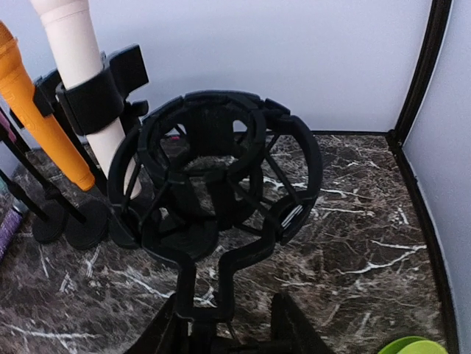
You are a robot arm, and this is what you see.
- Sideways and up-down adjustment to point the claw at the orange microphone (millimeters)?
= left by 202, up by 90
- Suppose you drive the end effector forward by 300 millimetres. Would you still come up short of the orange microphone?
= Nope.
